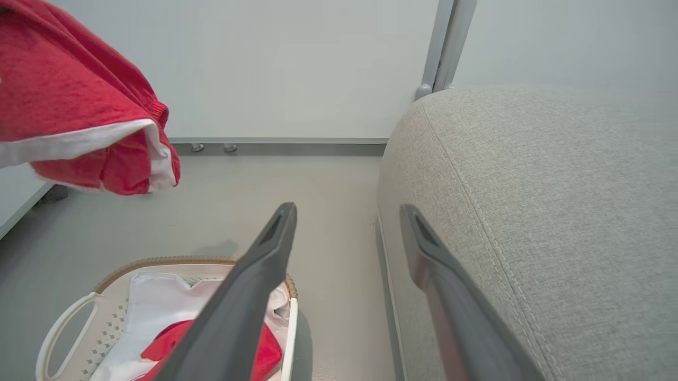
1. Work out how far the spot at column 376, row 73 is from the camera's viewpoint. Give it in inches.
about 23.9 inches
2. More than 47 inches between the camera and the spot at column 119, row 256? Yes or no?
no
3. Could you estimate how far the spot at column 608, row 133 is from the camera? Give it in inches.
about 9.9 inches
4. In terms of distance to the camera, which is greater: the spot at column 185, row 107 or the spot at column 64, row 272?
the spot at column 185, row 107
5. What depth does the camera see the spot at column 503, row 69 at? Give it in inches.
about 23.5 inches
